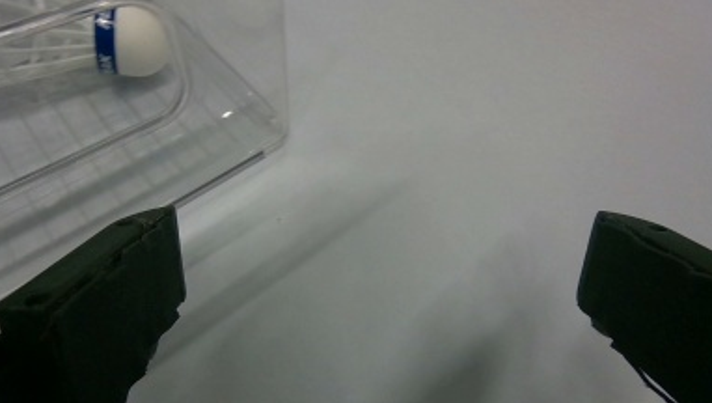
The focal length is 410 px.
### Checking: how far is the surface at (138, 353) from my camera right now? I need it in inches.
2.8 inches from the camera.

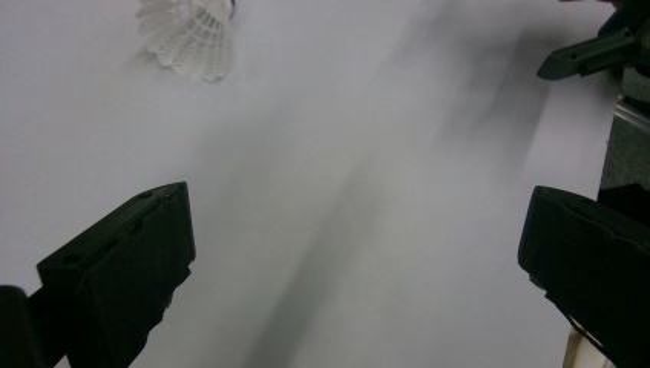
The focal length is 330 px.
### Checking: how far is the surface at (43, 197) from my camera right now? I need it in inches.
8.0 inches from the camera.

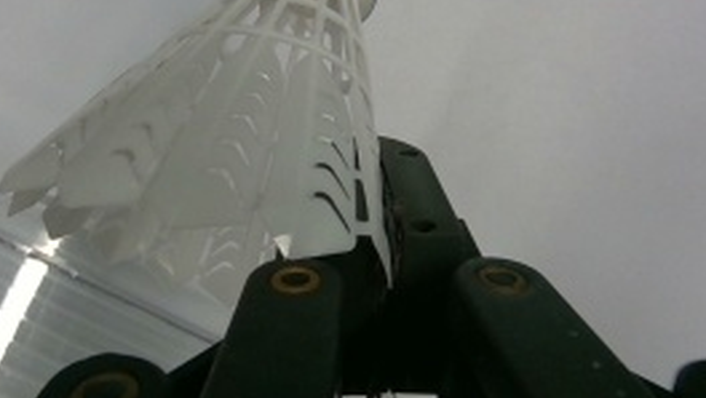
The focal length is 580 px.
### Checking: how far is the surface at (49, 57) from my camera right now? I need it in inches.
9.5 inches from the camera.

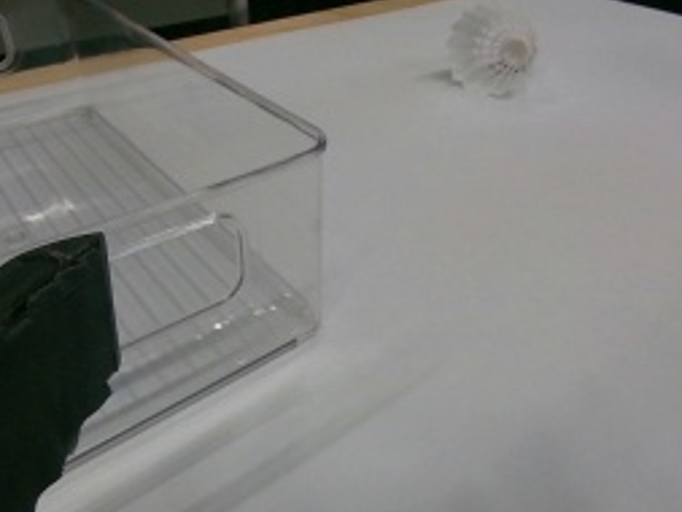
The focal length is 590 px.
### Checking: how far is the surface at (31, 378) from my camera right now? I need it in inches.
2.7 inches from the camera.

